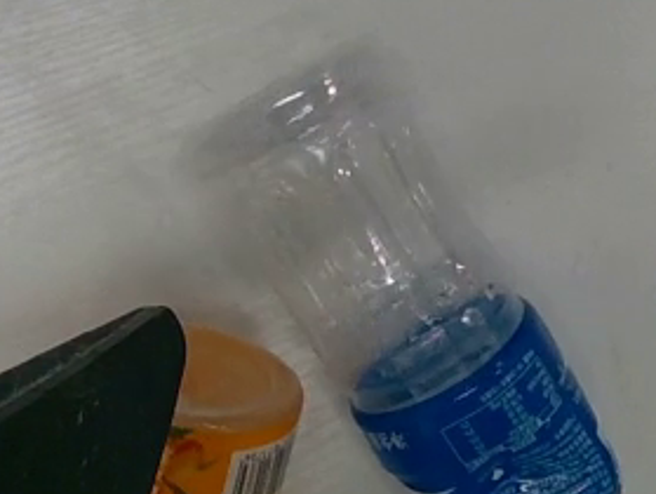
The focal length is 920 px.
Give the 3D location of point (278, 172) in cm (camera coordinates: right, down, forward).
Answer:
(-1.5, -2.3, 29.5)

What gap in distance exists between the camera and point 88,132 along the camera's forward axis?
0.283m

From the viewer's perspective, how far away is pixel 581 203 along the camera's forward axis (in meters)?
0.318

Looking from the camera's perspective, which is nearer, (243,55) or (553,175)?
(243,55)

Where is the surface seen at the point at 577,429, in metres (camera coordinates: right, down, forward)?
(0.072, 0.053, 0.261)

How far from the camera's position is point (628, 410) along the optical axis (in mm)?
327

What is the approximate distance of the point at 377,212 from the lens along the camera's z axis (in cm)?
30.2

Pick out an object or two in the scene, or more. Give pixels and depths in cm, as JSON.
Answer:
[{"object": "blue-labelled bottle", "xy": [478, 434], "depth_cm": 25.2}]

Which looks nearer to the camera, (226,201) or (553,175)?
(226,201)

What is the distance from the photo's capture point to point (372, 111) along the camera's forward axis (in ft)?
0.983

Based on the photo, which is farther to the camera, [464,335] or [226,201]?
[226,201]

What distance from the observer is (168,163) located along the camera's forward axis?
288 millimetres

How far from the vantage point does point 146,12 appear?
0.931 feet

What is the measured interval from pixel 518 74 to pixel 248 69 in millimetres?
91

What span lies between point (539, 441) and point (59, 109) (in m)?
0.168

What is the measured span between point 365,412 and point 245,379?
3.8 centimetres

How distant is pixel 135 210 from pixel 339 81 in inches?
2.93

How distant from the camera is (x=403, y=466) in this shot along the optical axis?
0.264 metres
